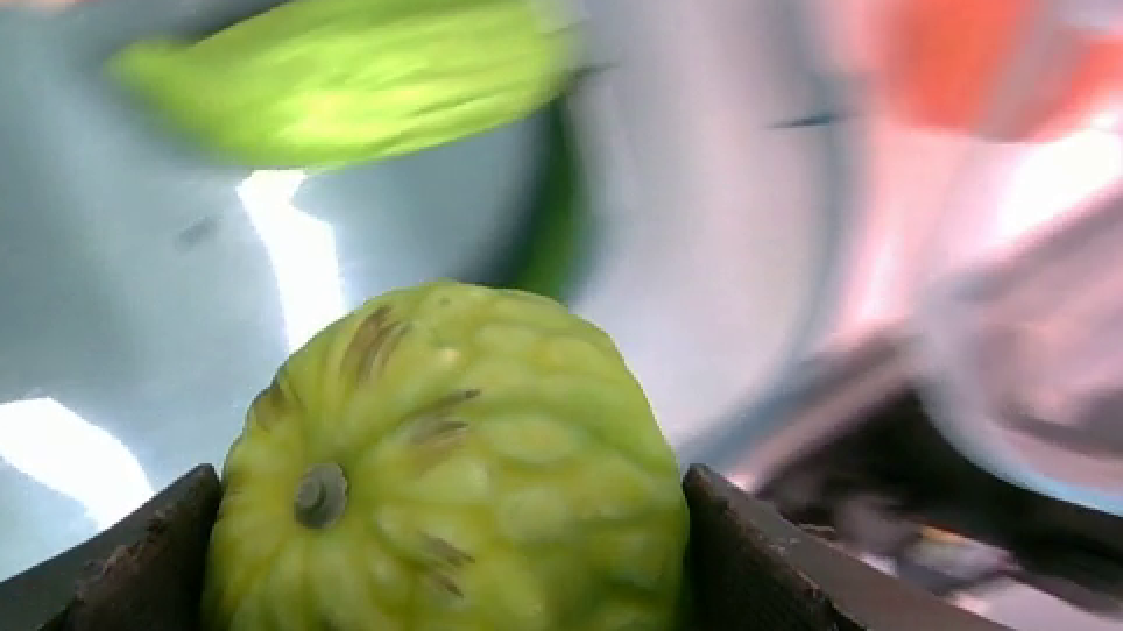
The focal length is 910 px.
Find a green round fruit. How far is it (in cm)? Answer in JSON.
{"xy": [453, 511], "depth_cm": 11.1}
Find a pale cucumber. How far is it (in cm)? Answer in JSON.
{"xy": [355, 66], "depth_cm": 24.6}
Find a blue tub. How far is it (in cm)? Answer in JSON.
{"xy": [61, 313], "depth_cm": 25.8}
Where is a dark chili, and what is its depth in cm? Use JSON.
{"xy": [546, 208], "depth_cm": 32.6}
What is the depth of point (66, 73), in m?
0.250
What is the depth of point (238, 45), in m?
0.237
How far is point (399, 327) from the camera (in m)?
0.129
